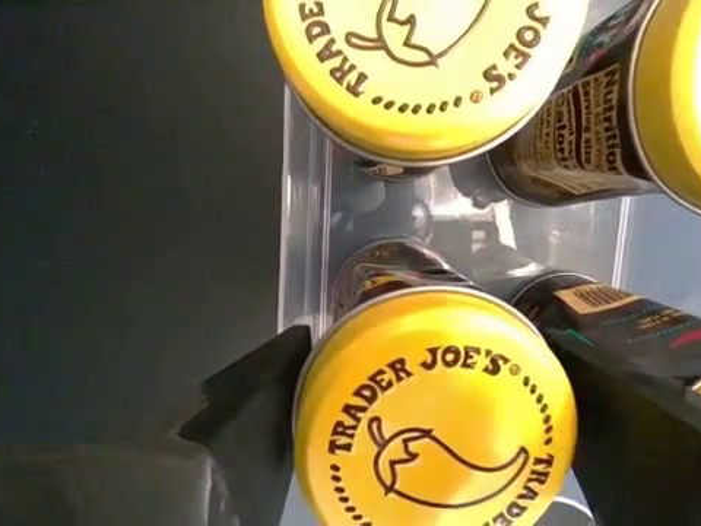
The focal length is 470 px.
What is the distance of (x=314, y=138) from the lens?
7.20 inches

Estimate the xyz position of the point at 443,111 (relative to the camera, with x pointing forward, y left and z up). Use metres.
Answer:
(0.070, -0.014, 0.023)

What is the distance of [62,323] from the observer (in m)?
0.200

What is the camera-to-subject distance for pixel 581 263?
0.187 m

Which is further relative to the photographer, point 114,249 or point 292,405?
point 114,249

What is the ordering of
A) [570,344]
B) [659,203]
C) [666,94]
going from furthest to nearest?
[659,203] > [570,344] > [666,94]

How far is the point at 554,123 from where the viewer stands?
0.117m

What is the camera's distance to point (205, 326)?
7.81 inches

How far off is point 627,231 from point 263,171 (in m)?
0.148

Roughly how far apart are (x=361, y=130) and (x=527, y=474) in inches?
2.49

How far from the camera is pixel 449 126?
71 millimetres

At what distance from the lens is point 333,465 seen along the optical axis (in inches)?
3.07

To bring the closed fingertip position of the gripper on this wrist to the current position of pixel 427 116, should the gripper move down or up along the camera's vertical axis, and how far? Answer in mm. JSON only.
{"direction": "up", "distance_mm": 41}

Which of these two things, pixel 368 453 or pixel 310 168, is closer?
pixel 368 453

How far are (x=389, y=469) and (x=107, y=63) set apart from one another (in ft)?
0.598

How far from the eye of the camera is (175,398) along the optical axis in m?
0.203

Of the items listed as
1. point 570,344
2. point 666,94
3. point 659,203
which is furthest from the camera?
point 659,203

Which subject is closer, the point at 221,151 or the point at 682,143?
the point at 682,143

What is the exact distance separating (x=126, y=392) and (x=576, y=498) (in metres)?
0.199

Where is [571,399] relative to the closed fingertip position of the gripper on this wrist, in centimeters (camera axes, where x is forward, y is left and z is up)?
(-2.9, -2.0, -0.4)

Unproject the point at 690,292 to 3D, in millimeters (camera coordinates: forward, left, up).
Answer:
(187, -143, -13)

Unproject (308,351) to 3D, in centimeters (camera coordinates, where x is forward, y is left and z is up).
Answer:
(10.6, 0.9, -2.0)

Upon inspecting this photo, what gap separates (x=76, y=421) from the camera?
206 millimetres

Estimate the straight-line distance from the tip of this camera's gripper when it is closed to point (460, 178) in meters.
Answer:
0.096

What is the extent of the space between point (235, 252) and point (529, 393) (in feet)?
0.467

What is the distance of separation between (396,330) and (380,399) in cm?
1.1

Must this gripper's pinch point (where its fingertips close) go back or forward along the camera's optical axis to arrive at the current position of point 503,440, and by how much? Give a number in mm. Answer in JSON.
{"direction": "back", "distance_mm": 32}
